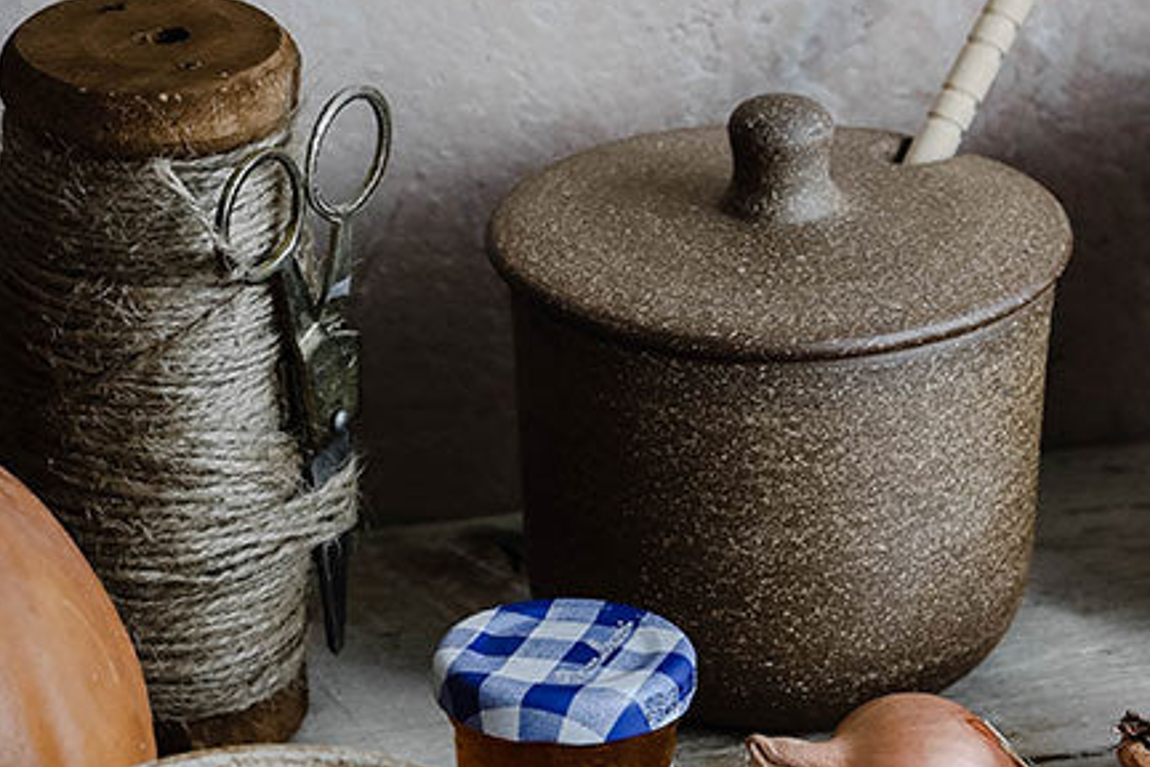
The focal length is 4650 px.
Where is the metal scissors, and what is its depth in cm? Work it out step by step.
Position in the image: (312, 307)
Edge pixels: (318, 110), (328, 648)
Size in the image = √((328 − 318)² + (648 − 110)²) = 538 px
Actual size ≈ 9.9 cm
Distance = focal length × actual size / size in the image = 4650 × 9.9 / 538 = 85.6 cm
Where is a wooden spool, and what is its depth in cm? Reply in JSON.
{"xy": [142, 115], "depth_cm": 81.7}
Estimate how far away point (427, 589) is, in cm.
94.7
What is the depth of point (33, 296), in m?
0.838
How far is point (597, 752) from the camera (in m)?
0.814
